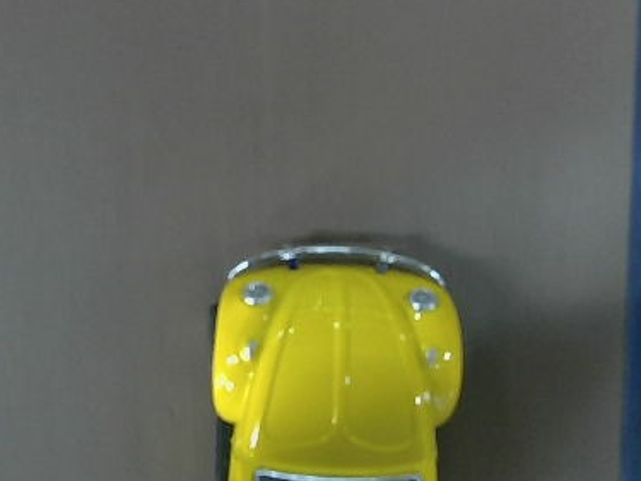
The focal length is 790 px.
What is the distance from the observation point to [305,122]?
0.17m

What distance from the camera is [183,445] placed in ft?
0.56

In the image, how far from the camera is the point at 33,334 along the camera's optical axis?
165 millimetres

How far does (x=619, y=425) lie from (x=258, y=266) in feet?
0.29

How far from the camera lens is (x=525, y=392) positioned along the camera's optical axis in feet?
0.58

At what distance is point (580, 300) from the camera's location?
0.17 meters

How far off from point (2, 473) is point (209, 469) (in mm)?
45

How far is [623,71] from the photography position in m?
0.17

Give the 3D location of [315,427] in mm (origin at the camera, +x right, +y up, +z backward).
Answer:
(-1, -31, -132)

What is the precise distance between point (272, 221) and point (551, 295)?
0.204 ft

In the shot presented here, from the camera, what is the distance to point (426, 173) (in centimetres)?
16.9

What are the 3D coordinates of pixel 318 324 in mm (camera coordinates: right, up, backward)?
(0, -15, -139)

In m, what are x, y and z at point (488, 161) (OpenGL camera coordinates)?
(0.035, 0.016, -0.169)

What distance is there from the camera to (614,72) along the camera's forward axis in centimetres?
17.0

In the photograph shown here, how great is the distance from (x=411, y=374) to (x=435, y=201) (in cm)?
4.5

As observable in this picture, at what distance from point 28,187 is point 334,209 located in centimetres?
6.4

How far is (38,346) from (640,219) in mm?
132

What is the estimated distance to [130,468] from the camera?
17.0cm
